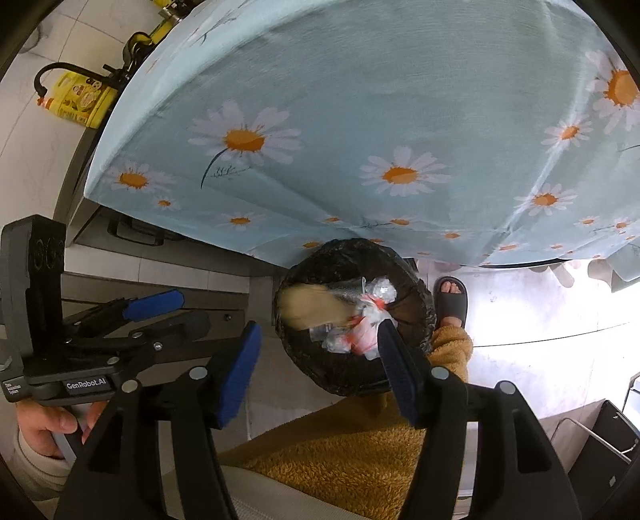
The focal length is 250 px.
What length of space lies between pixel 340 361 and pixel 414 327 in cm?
15.6

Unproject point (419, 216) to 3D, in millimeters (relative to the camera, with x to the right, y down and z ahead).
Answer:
(96, -46, 213)

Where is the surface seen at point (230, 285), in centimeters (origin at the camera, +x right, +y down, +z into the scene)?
(-37.5, 8.3, 101.4)

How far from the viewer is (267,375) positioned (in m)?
1.044

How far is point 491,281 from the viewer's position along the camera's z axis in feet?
2.312

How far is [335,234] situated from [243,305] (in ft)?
2.833

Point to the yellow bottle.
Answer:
(81,102)

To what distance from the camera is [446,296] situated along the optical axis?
0.716 metres

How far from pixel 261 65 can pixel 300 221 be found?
0.690 ft

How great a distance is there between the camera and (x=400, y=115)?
0.090 metres

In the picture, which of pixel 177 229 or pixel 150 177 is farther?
pixel 177 229

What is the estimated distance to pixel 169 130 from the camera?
0.315ft

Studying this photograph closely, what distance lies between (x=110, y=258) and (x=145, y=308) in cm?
58.5

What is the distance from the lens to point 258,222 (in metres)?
0.271

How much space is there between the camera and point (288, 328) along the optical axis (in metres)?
0.418

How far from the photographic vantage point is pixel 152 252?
644mm

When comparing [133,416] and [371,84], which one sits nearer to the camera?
[133,416]
